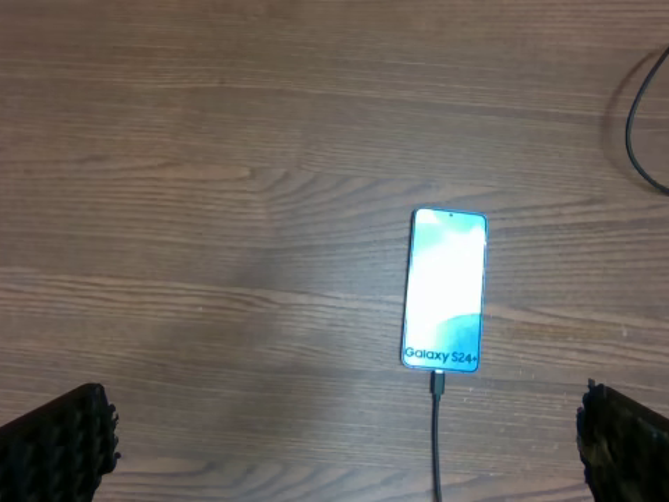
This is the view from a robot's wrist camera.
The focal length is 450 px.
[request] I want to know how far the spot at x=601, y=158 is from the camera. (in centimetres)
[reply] 48.2 centimetres
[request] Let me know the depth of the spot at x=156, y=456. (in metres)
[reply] 0.417 metres
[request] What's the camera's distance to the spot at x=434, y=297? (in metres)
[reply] 0.443 metres
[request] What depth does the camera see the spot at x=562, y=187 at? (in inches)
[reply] 18.7 inches
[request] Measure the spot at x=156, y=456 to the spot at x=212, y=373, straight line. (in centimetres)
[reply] 9.0 centimetres
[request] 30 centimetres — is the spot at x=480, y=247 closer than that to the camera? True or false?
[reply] false
